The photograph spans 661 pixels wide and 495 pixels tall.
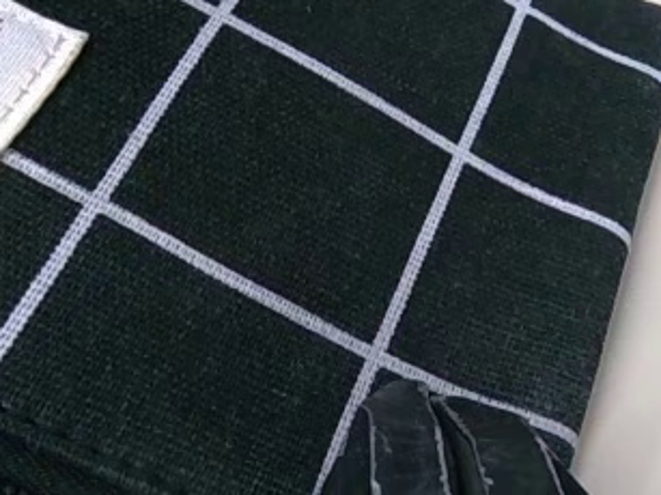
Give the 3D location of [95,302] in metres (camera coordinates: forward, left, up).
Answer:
(0.101, 0.028, -0.007)

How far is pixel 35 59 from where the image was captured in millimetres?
117

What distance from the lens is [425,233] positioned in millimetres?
121

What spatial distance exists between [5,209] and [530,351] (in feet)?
0.232

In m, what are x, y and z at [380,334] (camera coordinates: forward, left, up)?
(0.110, -0.007, -0.011)

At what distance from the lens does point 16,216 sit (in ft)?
0.342

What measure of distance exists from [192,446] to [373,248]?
0.038 m

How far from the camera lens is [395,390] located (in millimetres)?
95

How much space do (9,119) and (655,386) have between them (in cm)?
10.5

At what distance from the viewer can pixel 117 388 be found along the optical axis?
97mm

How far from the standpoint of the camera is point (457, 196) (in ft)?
0.415

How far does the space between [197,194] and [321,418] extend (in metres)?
0.034

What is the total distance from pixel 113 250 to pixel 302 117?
3.6 cm

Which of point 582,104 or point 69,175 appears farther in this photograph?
point 582,104

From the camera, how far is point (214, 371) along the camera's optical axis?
101mm

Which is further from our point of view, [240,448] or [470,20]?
[470,20]

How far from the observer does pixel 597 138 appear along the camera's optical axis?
143mm

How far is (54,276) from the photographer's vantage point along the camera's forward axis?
10.2 cm

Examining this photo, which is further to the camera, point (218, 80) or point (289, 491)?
point (218, 80)

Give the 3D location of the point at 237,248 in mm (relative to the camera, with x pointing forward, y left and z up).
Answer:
(111, 12, 0)
